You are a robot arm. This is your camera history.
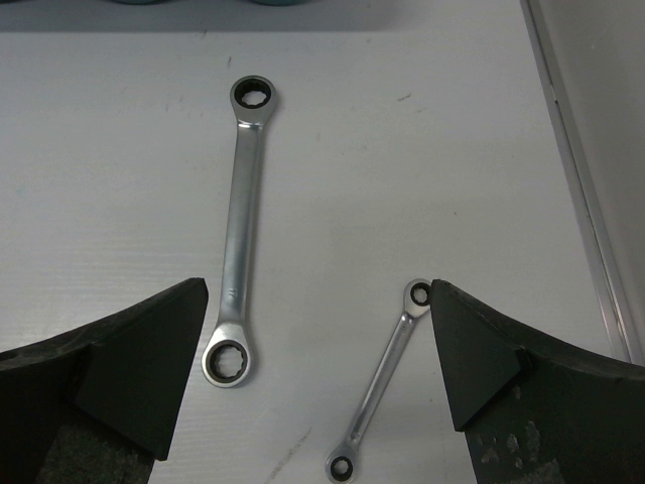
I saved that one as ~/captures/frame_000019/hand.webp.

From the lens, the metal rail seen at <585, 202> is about 34.6 centimeters away.
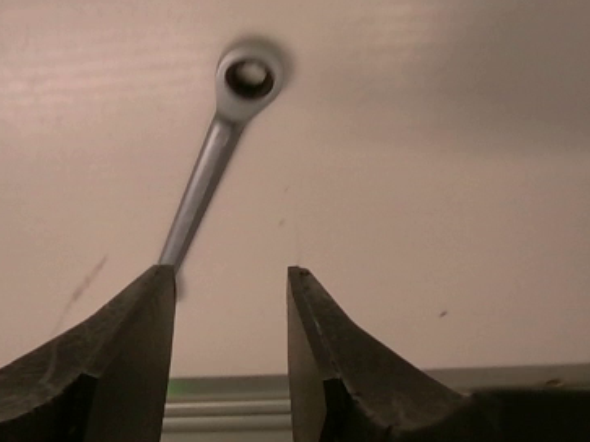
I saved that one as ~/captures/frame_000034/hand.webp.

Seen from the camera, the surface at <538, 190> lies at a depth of 24.5 centimeters.
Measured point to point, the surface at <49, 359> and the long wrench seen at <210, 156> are 15.4 centimeters apart.
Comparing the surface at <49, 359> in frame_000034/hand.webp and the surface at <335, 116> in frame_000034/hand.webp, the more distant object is the surface at <335, 116> in frame_000034/hand.webp.
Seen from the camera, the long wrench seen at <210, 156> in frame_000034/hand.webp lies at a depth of 23.5 centimeters.
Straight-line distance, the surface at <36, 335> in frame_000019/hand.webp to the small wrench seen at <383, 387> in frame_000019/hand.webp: 22.7 centimeters.
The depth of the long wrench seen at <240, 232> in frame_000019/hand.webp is 27.9 centimeters.
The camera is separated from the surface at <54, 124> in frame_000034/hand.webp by 23.0 centimeters.
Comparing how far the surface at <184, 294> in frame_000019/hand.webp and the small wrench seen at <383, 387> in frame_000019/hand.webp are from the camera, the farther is the small wrench seen at <383, 387> in frame_000019/hand.webp.
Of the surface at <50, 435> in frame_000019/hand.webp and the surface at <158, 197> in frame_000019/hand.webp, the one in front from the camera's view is the surface at <50, 435> in frame_000019/hand.webp.
